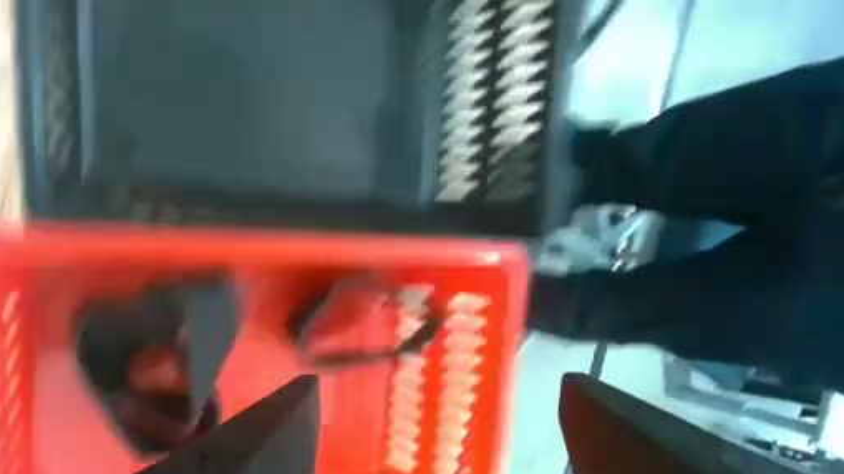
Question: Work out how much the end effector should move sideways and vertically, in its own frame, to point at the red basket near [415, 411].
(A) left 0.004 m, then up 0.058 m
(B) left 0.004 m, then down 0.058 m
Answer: (B) left 0.004 m, then down 0.058 m

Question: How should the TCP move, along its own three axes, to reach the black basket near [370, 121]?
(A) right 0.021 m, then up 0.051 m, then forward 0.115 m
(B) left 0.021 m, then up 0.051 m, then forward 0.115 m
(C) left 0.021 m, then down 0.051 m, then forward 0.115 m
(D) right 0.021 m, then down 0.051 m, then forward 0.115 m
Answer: (B) left 0.021 m, then up 0.051 m, then forward 0.115 m

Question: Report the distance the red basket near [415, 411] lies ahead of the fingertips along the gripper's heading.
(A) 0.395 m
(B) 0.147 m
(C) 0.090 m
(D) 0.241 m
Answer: (C) 0.090 m

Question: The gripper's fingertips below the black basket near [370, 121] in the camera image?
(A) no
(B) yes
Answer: (B) yes

